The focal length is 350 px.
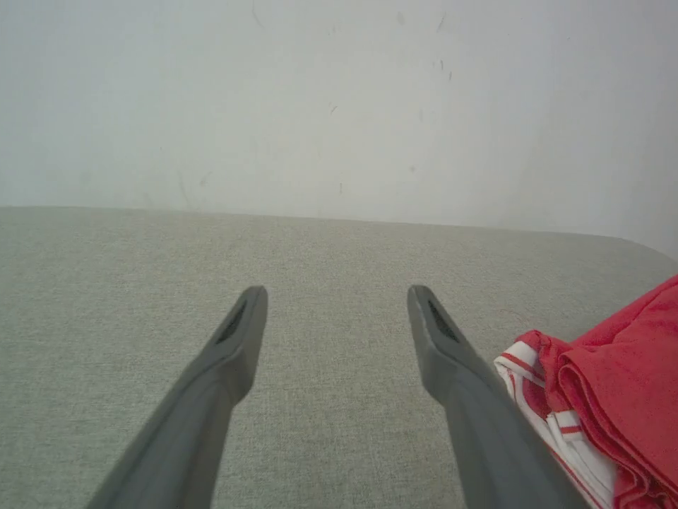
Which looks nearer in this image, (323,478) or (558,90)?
(323,478)

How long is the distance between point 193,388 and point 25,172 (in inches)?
26.92

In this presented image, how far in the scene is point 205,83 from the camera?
52.1 cm

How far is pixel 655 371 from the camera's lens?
0.205 metres

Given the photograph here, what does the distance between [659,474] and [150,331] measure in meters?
0.319

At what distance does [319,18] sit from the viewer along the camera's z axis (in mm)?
499

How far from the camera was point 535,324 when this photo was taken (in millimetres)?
295

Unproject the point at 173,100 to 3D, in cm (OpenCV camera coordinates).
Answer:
(-24.7, -23.0, 52.6)

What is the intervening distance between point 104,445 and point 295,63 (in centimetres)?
52.1

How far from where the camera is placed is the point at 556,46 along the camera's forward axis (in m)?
0.555

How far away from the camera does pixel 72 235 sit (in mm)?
357

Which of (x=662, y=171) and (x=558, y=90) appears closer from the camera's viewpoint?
(x=558, y=90)

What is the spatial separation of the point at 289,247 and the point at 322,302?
10.5 centimetres

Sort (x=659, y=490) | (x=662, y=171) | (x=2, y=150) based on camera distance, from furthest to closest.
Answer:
(x=662, y=171), (x=2, y=150), (x=659, y=490)

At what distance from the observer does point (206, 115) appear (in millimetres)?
542

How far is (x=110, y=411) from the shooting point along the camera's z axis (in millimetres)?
190

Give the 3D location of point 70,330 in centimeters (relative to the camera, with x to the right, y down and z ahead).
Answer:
(-18.5, 5.2, 23.6)

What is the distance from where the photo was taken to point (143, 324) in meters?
0.247

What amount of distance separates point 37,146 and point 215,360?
65.6cm

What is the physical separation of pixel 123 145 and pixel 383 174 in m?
0.422

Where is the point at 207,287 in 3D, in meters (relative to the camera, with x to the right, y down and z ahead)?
(-0.110, 0.028, 0.290)

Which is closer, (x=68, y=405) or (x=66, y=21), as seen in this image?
(x=68, y=405)

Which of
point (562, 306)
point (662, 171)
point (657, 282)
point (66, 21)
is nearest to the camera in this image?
point (562, 306)
